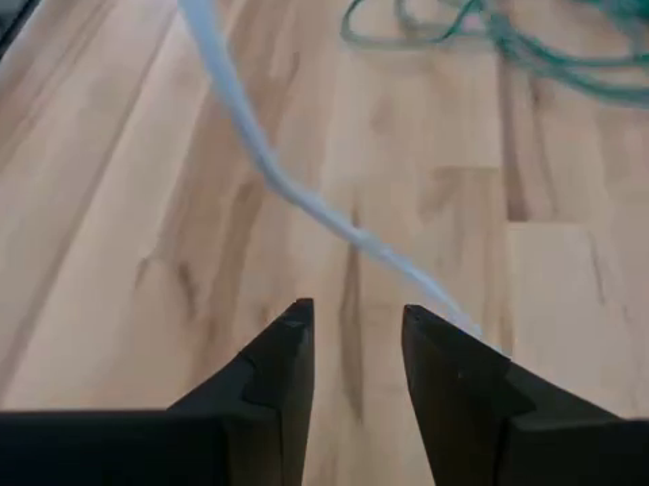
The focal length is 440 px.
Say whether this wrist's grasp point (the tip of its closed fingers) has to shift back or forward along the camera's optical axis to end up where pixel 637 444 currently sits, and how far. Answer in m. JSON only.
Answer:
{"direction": "back", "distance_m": 0.071}

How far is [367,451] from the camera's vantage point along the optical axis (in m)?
0.164

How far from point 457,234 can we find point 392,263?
3.3 centimetres

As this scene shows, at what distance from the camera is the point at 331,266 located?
203 mm

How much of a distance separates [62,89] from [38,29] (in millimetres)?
91

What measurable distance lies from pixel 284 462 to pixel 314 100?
0.224 meters

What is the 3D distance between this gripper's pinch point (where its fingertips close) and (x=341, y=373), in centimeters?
7.8

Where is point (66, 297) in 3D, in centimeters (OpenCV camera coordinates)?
(-13.1, 2.8, 22.0)

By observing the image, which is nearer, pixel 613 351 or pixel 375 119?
pixel 613 351

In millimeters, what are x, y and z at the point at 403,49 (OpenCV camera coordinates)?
(47, -117, 263)

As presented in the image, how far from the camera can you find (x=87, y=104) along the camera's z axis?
0.290 meters

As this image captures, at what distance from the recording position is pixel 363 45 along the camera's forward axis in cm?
27.1

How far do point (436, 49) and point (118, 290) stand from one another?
222 mm

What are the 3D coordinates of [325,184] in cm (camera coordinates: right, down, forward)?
(0.0, -3.0, 22.6)

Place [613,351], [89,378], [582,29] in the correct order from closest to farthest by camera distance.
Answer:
[613,351] < [89,378] < [582,29]

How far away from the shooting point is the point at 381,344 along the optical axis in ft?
0.597

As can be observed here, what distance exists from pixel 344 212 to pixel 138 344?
0.115 meters

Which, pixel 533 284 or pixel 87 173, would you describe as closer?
pixel 533 284

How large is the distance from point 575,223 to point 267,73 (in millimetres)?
194

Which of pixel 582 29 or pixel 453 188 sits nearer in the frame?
pixel 453 188

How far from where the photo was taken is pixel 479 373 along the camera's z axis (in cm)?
7.0

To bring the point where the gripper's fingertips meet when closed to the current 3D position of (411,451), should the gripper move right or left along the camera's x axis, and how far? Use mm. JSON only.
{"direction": "right", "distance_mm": 23}

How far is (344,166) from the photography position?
229 mm

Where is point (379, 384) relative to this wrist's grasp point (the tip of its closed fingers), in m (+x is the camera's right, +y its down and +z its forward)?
(0.012, 0.037, 0.066)

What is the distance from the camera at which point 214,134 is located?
0.843 ft

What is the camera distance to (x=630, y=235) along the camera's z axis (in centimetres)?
18.6

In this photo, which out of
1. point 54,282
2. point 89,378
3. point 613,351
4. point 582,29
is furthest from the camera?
point 582,29
